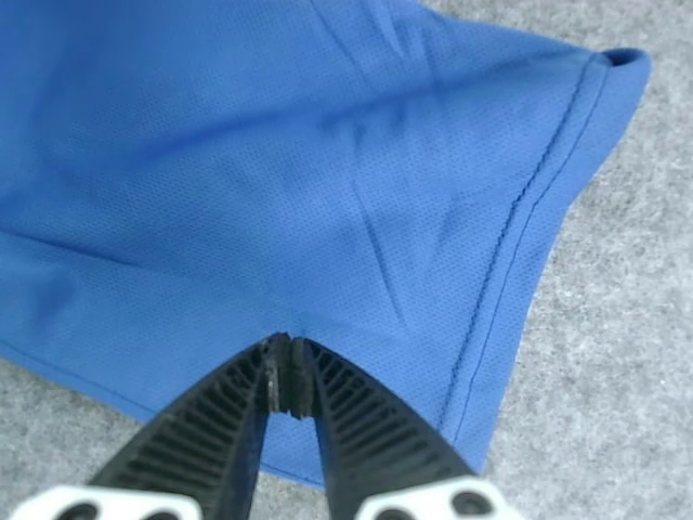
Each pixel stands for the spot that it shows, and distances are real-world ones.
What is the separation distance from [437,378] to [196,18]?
14.9 centimetres

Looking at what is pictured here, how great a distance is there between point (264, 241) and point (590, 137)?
0.382 feet

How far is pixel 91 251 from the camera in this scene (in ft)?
0.56

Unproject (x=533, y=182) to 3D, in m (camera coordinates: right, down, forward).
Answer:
(0.067, -0.025, 0.169)

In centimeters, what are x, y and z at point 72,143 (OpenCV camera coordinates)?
(-9.2, -3.9, 17.1)

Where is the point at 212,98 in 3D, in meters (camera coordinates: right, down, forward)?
(-0.043, -0.054, 0.170)

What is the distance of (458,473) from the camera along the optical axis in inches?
3.21

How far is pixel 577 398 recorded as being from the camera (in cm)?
17.5

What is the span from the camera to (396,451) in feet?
0.29

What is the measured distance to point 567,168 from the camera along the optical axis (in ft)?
0.55

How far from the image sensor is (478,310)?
0.17 metres

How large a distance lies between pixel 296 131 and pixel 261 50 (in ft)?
0.10

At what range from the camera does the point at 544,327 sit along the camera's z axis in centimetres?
17.5

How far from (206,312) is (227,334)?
0.035 feet

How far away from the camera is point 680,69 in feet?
0.57

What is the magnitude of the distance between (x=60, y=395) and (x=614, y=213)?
20.9 centimetres

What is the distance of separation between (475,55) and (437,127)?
29mm

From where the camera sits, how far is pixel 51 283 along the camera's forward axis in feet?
0.55
